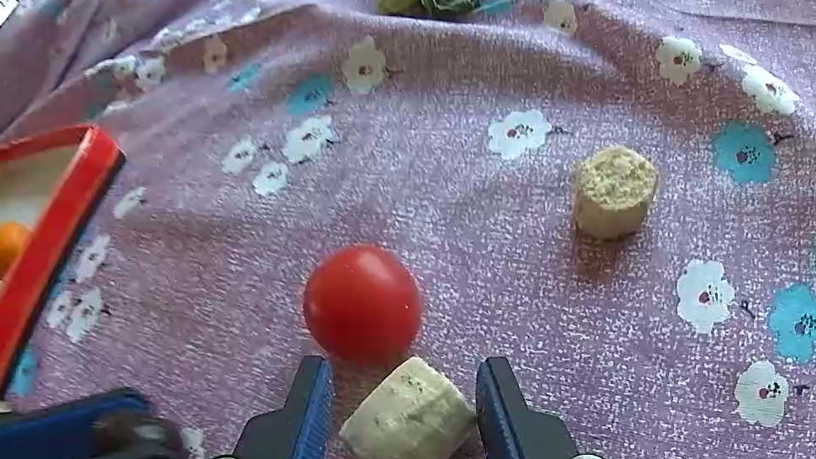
Looking at the red tomato at (x=363, y=303), how wide is it?
A: 6.8 centimetres
B: 14.0 centimetres
C: 3.3 centimetres
D: 28.8 centimetres
C

